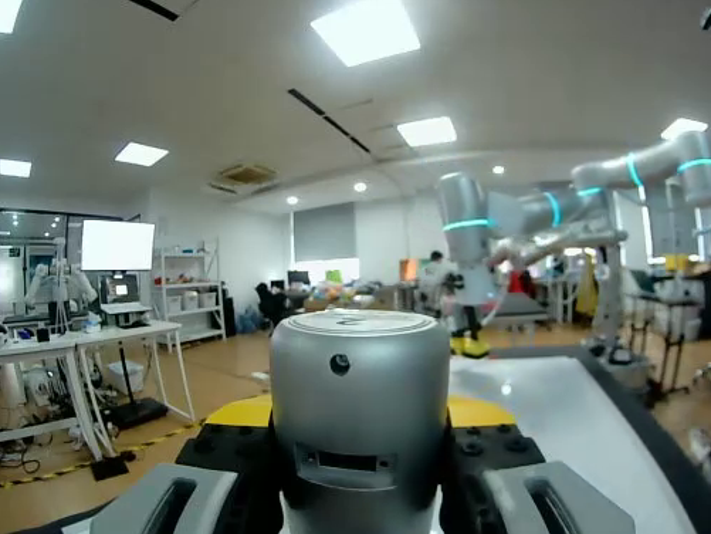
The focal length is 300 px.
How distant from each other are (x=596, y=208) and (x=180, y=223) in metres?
5.379

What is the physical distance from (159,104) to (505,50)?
301.0 cm

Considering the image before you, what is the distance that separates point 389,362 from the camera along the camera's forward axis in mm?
70

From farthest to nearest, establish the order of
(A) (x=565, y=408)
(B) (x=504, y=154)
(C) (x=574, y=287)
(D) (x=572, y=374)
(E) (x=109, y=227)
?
1. (C) (x=574, y=287)
2. (B) (x=504, y=154)
3. (E) (x=109, y=227)
4. (D) (x=572, y=374)
5. (A) (x=565, y=408)

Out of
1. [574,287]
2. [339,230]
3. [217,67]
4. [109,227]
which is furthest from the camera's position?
[339,230]

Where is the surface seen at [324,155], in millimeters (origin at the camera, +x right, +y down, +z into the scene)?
(-431, -1515, 3887)

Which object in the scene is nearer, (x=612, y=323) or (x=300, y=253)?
(x=612, y=323)

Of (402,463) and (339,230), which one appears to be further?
(339,230)

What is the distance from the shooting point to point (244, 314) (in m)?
5.462

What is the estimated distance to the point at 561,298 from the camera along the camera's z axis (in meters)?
3.911

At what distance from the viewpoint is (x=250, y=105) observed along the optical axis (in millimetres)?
2443

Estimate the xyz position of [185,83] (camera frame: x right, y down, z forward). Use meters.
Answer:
(-1.439, -1.535, 1.872)

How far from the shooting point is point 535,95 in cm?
222.3

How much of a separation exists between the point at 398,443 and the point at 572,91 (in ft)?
10.968

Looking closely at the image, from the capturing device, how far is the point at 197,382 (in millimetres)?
2590

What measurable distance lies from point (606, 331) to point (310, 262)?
5285 millimetres

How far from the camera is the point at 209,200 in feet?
16.523

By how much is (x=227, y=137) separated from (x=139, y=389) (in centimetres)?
281.5

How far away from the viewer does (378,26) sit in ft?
4.899

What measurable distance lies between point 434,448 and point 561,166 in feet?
17.306

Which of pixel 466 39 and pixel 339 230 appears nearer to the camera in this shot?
pixel 466 39

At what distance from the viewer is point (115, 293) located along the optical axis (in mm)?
1684

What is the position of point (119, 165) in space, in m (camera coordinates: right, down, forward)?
(-3.232, -1.384, 3.000)
